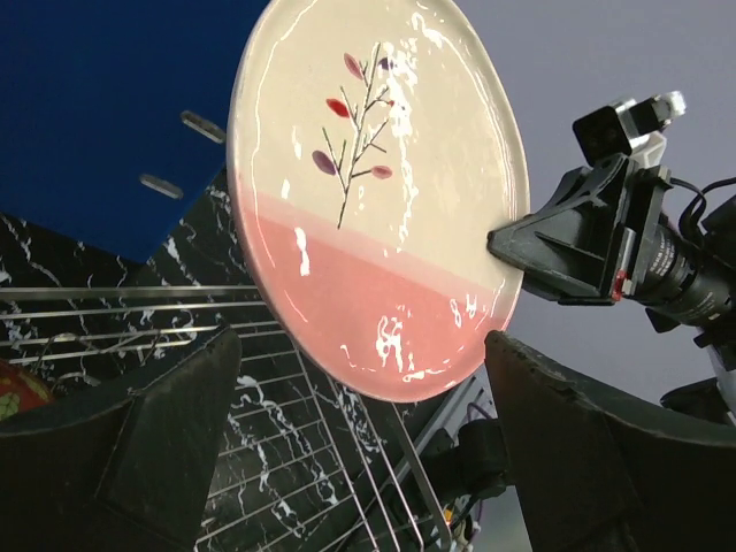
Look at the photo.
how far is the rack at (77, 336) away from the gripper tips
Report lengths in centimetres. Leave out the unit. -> 36.8
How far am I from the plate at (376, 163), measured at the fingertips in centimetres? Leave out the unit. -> 9.5
